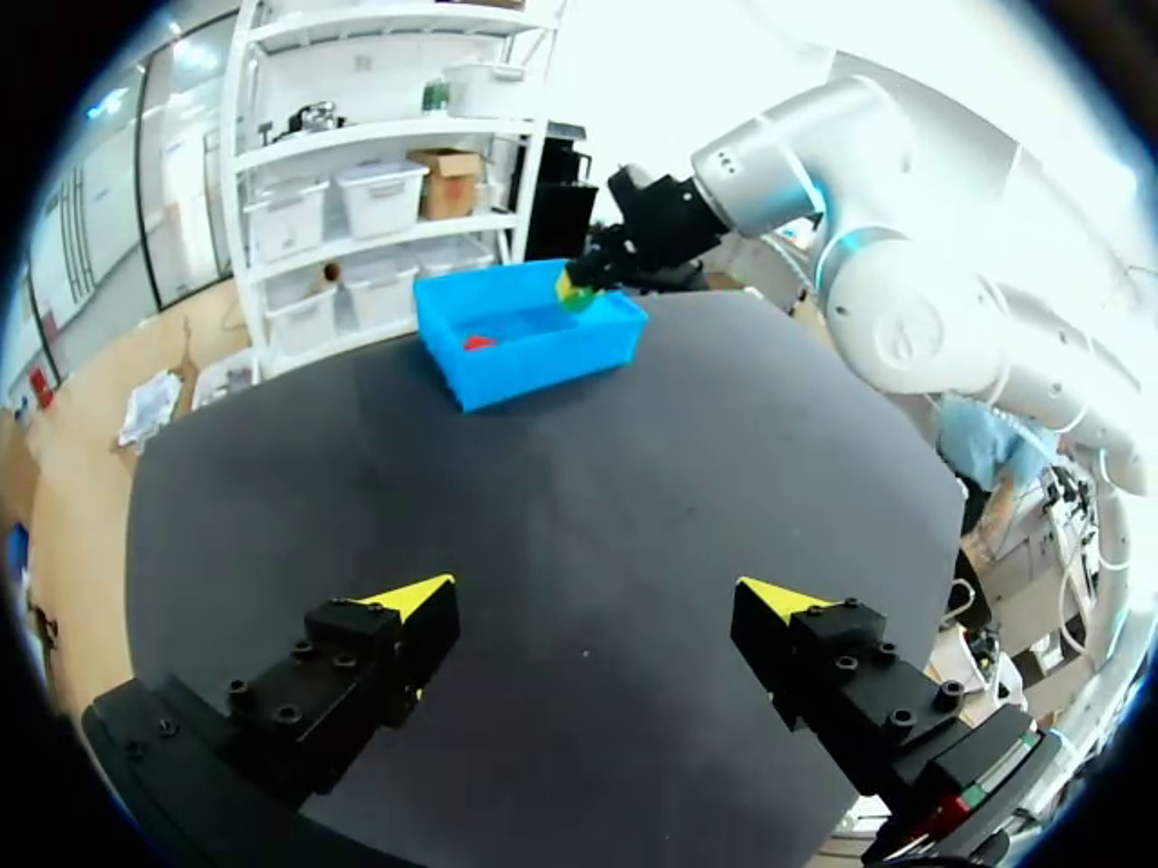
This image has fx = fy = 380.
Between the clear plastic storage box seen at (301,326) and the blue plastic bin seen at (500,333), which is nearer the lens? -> blue plastic bin
